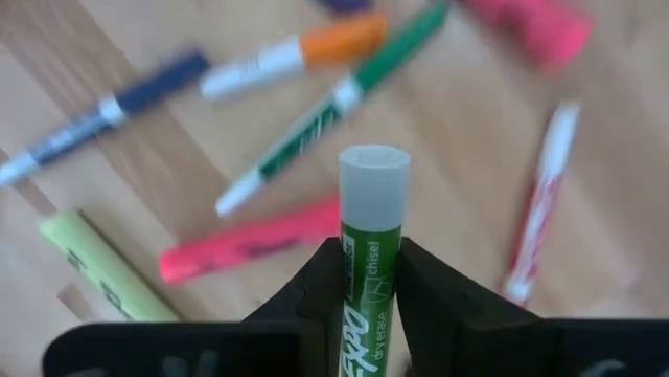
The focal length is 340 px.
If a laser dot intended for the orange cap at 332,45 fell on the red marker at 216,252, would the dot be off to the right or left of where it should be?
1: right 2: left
2

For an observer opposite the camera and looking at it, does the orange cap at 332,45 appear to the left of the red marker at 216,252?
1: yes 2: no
1

